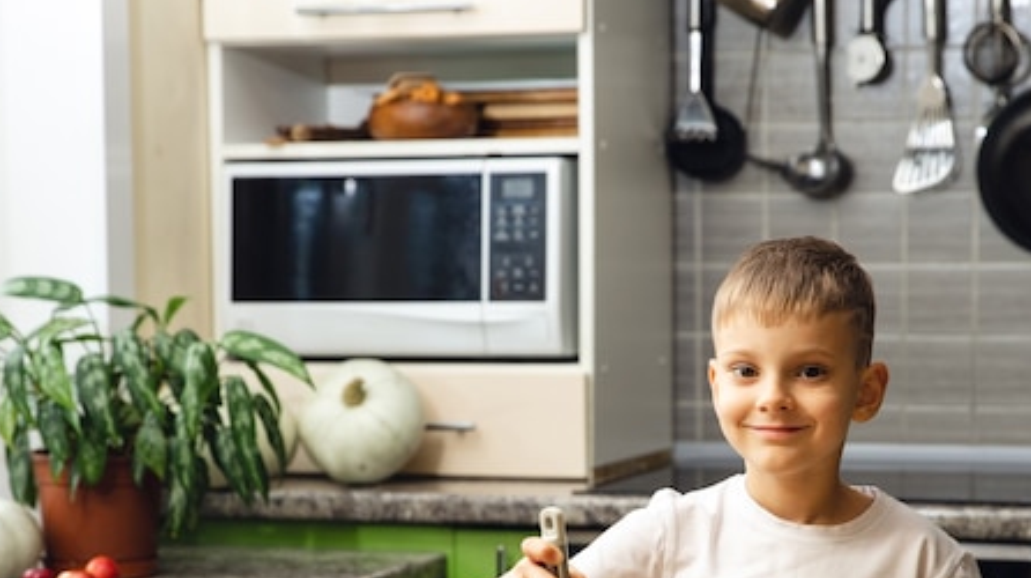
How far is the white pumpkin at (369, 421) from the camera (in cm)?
291.6
